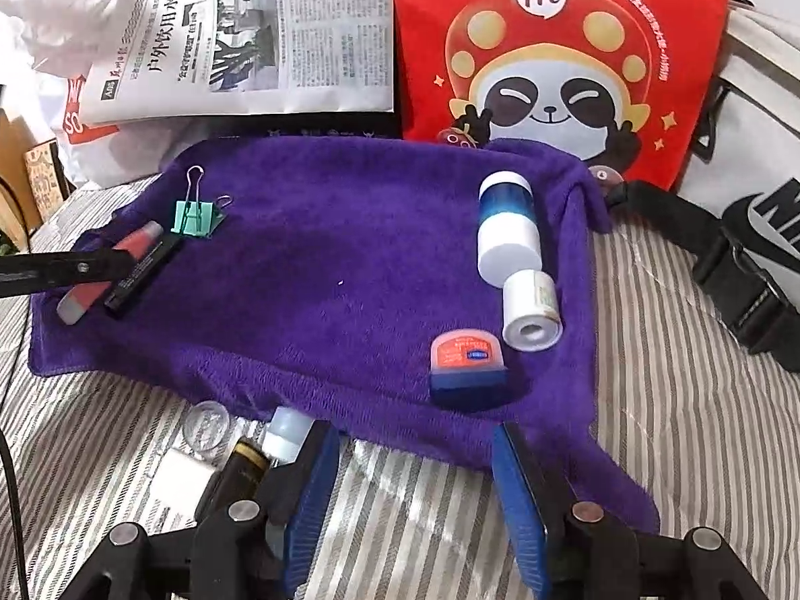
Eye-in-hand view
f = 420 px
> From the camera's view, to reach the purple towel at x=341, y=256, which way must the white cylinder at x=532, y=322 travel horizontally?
left
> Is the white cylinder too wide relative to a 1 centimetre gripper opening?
yes
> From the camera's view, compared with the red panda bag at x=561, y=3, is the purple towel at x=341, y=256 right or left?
left
